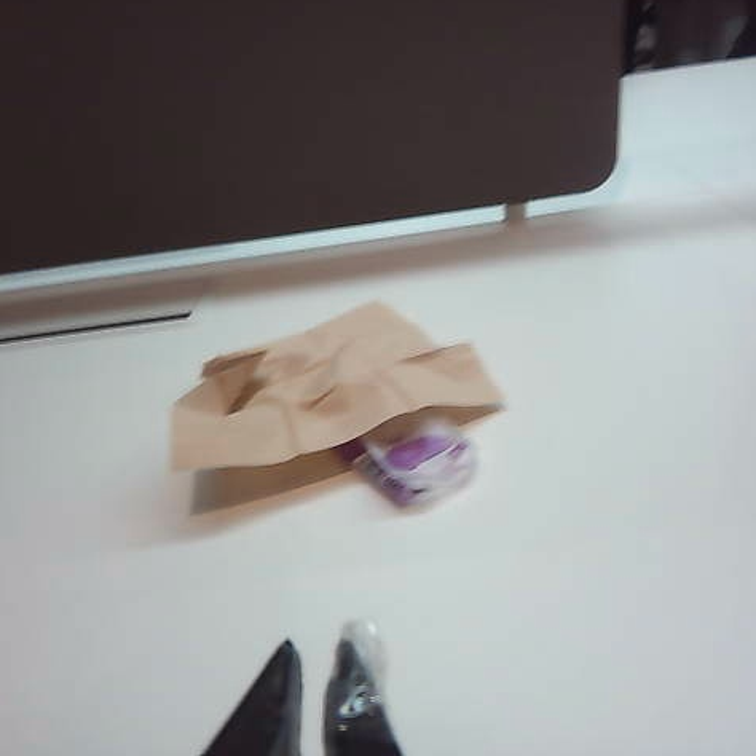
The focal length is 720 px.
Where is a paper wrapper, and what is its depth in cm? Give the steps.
Pixel: (291, 397)
Endpoints: (172, 418), (472, 350)
Apparent span = √((472 - 172)² + (418 - 350)²) = 308 px
Physical span ≈ 19.1 cm
Distance from the camera = focal length · physical span / apparent span = 720 · 19.1 / 308 = 44.6 cm
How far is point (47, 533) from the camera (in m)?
0.407
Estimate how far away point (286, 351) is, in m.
0.507
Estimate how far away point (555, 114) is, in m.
0.684
